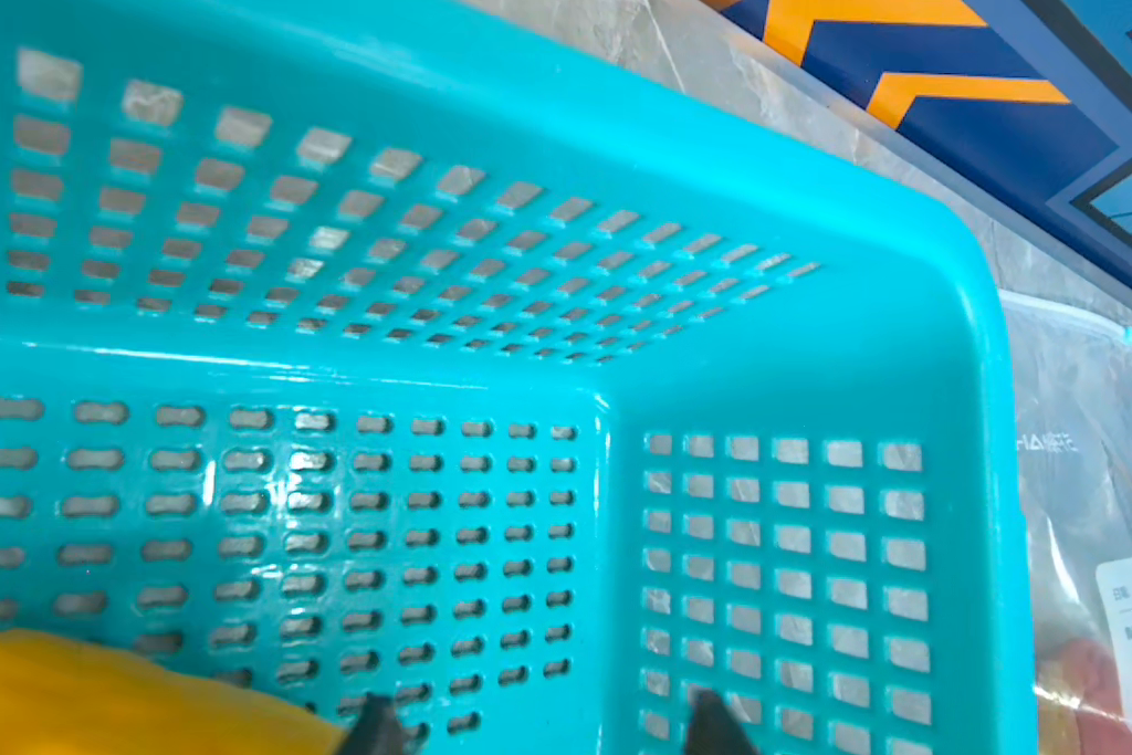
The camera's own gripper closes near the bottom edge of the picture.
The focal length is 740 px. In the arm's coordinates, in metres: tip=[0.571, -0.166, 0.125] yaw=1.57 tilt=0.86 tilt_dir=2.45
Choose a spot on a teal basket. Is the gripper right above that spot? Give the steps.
Teal basket: at (95, 276)
Spot straight below the gripper: (297, 600)
Gap right in the image ≈ -0.047 m
Gap up in the image ≈ 0.062 m
Image right, in the arm's axes = (cos(yaw), sin(yaw)) = (cos(1.57), sin(1.57)) = (0.001, 1.000)
Image up, in the arm's axes = (-sin(yaw), cos(yaw)) = (-1.000, 0.001)
Move = gap right * image right + gap up * image up = -0.047 * (0.001, 1.000) + 0.062 * (-1.000, 0.001) = (-0.062, -0.047) m
Goal = tip + move = (0.571, -0.166) + (-0.062, -0.047) = (0.509, -0.213) m
Distance to move = sqrt((-0.062)^2 + (-0.047)^2) = 0.078 m
Lined up (within 0.02 m)? 0.078 >= 0.02, so no
